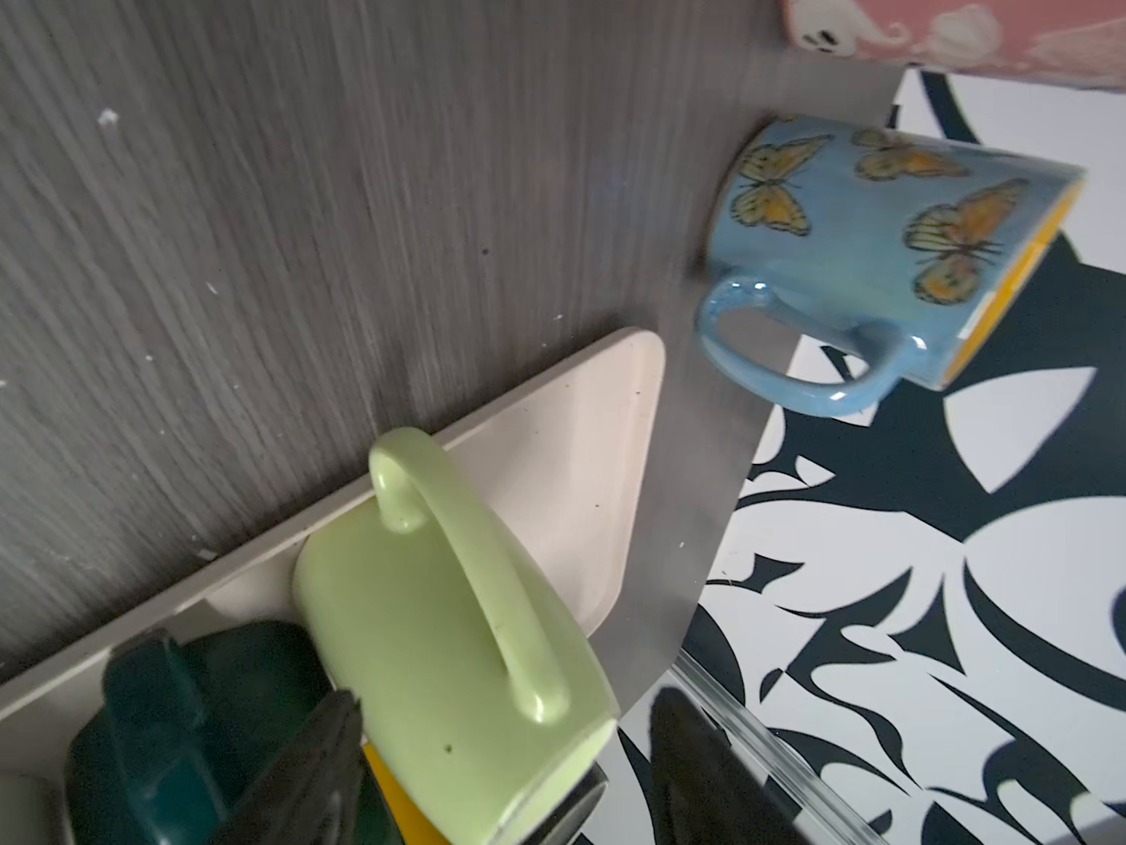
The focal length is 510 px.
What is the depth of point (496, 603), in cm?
13.6
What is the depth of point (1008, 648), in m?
0.464
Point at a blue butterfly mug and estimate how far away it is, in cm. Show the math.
Position in the image: (879, 236)
Edges: (855, 411), (910, 136)
Apparent size = sqrt((910 - 855)**2 + (411 - 136)**2) = 280 px
True size ~ 10.7 cm
Depth = focal length * true size / apparent size = 510 * 10.7 / 280 = 19.5 cm
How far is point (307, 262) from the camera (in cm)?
14.0
